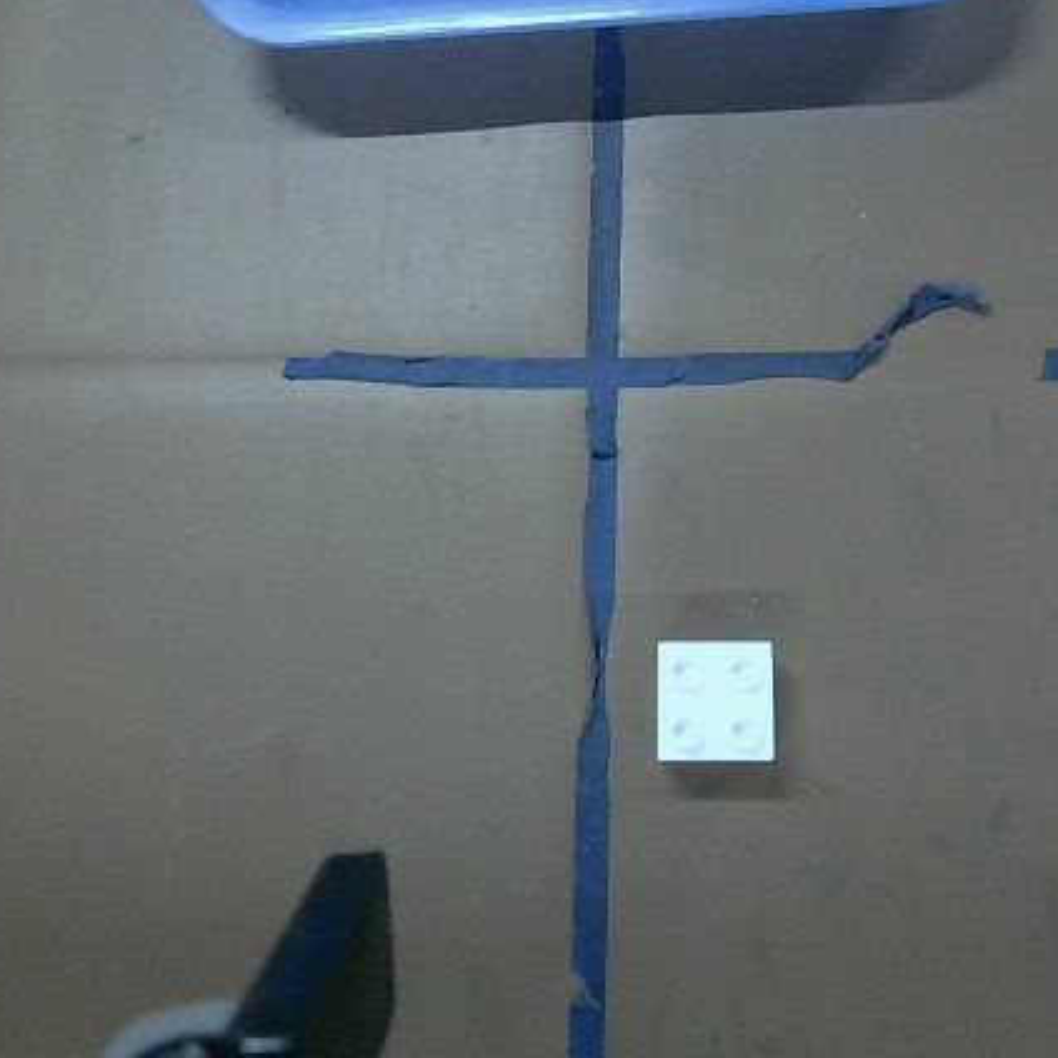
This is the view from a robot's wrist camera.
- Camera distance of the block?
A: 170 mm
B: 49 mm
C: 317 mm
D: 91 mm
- C: 317 mm
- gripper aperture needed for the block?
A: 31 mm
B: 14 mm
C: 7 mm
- A: 31 mm
